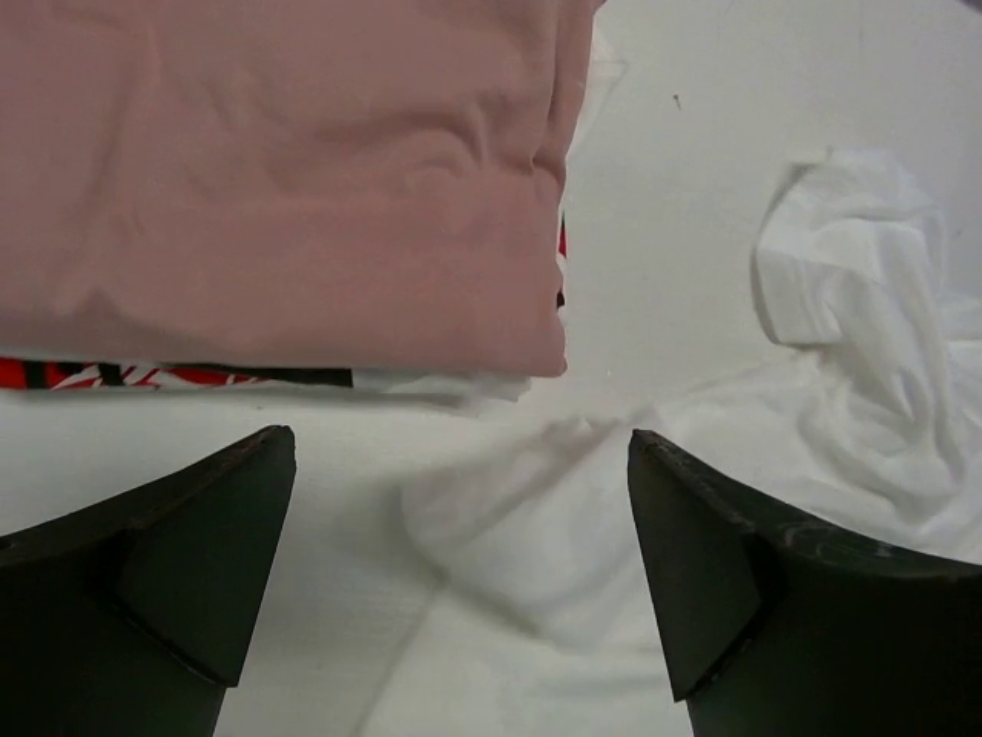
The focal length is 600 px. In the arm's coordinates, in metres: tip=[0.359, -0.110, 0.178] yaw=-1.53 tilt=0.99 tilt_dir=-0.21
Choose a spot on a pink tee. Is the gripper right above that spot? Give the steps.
Pink tee: pixel (278, 169)
Spot straight below the gripper: (356, 426)
Gap right in the image: about -0.042 m
Gap up in the image: about 0.092 m
Image right, in the arm's axes = (cos(yaw), sin(yaw)) = (cos(-1.53), sin(-1.53)) = (0.041, -0.999)
Image up, in the arm's axes = (-sin(yaw), cos(yaw)) = (0.999, 0.041)
Move = gap right * image right + gap up * image up = -0.042 * (0.041, -0.999) + 0.092 * (0.999, 0.041) = (0.090, 0.046) m
Target = tip + move = (0.359, -0.110) + (0.090, 0.046) = (0.449, -0.064) m
Length of the move = sqrt(0.090^2 + 0.046^2) = 0.101 m
Lined up (within 0.02 m)? 0.101 >= 0.02, so no
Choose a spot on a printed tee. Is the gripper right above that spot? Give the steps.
Printed tee: pixel (92, 373)
Spot straight below the gripper: (356, 426)
Gap right in the image: about -0.108 m
Gap up in the image: about 0.022 m
Image right, in the arm's axes = (cos(yaw), sin(yaw)) = (cos(-1.53), sin(-1.53)) = (0.041, -0.999)
Image up, in the arm's axes = (-sin(yaw), cos(yaw)) = (0.999, 0.041)
Move = gap right * image right + gap up * image up = -0.108 * (0.041, -0.999) + 0.022 * (0.999, 0.041) = (0.018, 0.109) m
Target = tip + move = (0.359, -0.110) + (0.018, 0.109) = (0.377, -0.001) m
Length of the move = sqrt(0.018^2 + 0.109^2) = 0.110 m
Lined up (within 0.02 m)? 0.110 >= 0.02, so no
